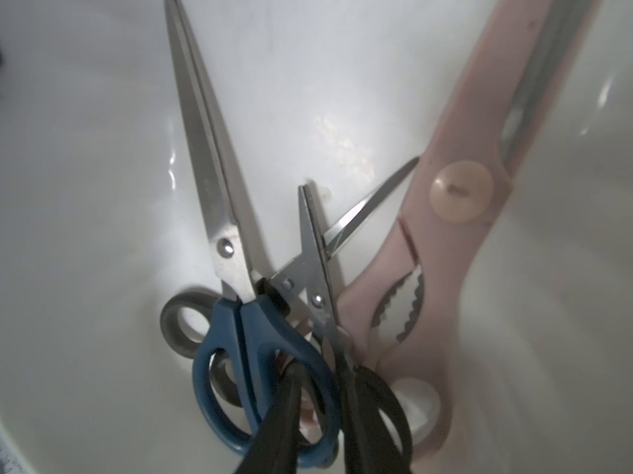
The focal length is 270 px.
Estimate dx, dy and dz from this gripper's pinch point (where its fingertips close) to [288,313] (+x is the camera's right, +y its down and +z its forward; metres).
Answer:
(-0.014, -0.021, 0.015)

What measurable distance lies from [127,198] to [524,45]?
133 mm

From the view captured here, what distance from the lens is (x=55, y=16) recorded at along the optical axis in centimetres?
7.7

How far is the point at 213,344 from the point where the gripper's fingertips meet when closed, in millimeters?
50

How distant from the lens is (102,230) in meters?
0.100

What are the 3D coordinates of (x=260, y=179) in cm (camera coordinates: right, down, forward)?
(-2.1, -2.0, 9.9)

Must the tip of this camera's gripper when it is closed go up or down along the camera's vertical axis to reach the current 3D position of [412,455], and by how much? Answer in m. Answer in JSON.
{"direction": "down", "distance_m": 0.034}

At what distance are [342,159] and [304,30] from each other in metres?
0.038

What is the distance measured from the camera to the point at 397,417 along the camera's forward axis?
0.343ft

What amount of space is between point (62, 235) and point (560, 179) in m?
0.156

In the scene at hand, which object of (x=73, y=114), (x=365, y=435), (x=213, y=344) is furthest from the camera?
(x=213, y=344)

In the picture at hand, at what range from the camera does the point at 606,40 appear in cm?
6.1

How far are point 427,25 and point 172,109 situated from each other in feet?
0.295

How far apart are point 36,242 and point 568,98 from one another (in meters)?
0.159

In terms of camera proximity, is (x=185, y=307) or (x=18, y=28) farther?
(x=185, y=307)

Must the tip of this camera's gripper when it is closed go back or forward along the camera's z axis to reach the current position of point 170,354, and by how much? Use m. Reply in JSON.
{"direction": "forward", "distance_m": 0.036}

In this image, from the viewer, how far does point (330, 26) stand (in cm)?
8.0

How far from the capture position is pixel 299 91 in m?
0.088

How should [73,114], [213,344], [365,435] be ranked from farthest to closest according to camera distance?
[213,344], [73,114], [365,435]

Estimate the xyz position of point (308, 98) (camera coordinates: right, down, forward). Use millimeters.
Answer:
(-3, -43, 88)

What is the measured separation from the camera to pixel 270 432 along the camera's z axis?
0.067 metres

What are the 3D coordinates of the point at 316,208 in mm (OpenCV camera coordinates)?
(0, -10, 98)

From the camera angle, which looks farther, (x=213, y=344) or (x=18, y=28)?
(x=213, y=344)

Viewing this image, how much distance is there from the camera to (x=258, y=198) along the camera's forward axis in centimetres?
10.1

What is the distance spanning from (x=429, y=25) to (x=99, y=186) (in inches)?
4.63

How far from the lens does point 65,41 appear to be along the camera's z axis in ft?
0.264

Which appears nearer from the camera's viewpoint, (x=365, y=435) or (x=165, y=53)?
(x=365, y=435)
